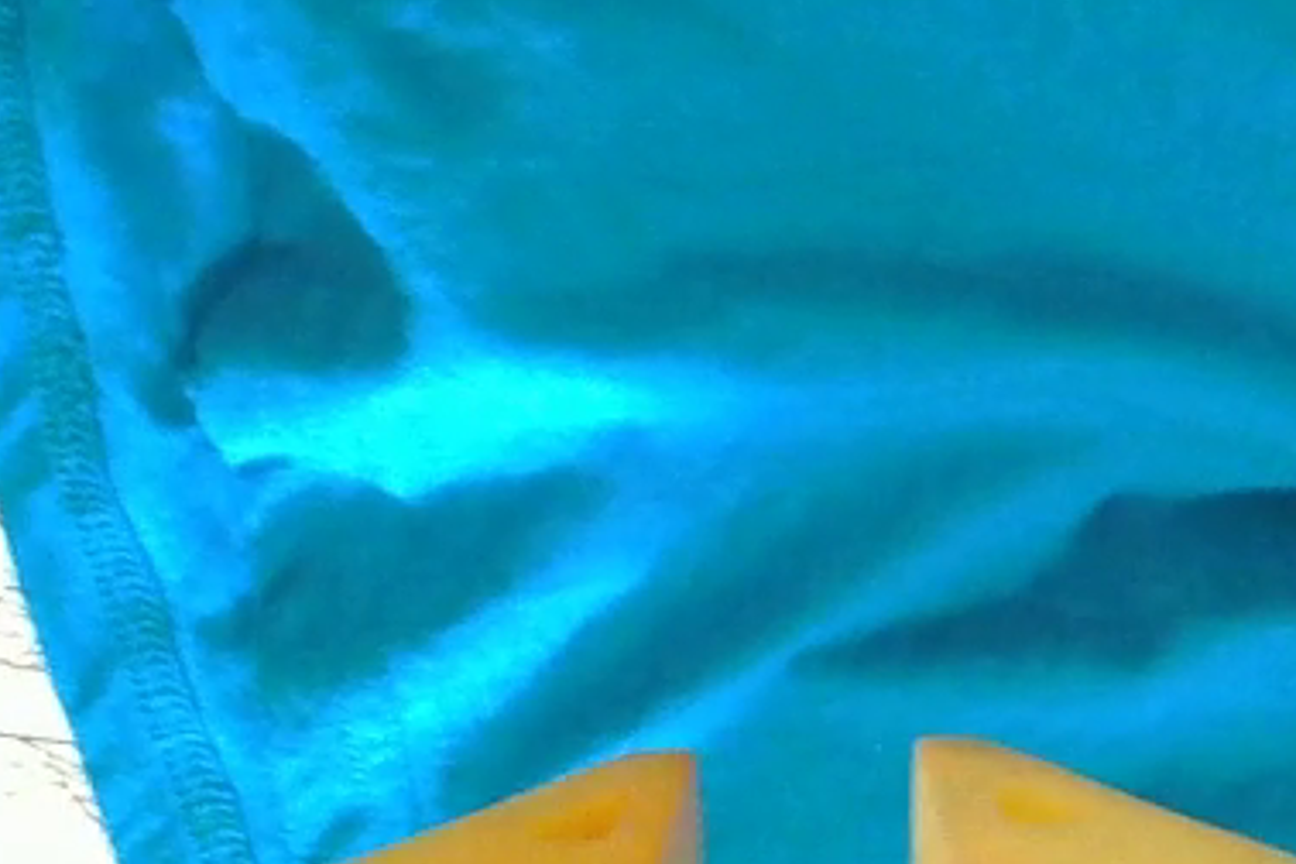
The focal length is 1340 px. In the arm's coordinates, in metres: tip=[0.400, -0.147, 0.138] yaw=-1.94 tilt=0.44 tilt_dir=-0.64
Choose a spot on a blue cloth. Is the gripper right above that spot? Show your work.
Blue cloth: pixel (783, 135)
Going straight down, the gripper lands at: (707, 525)
Error right in the image ≈ 0.012 m
Error up in the image ≈ 0.060 m
Image right, in the arm's axes = (cos(yaw), sin(yaw)) = (cos(-1.94), sin(-1.94)) = (-0.361, -0.933)
Image up, in the arm's axes = (-sin(yaw), cos(yaw)) = (0.933, -0.361)
Move = error right * image right + error up * image up = 0.012 * (-0.361, -0.933) + 0.060 * (0.933, -0.361) = (0.052, -0.033) m
Goal = tip + move = (0.400, -0.147) + (0.052, -0.033) = (0.452, -0.180) m
Length of the move = sqrt(0.052^2 + (-0.033)^2) = 0.062 m
Lined up (within 0.02 m)? 0.062 >= 0.02, so no
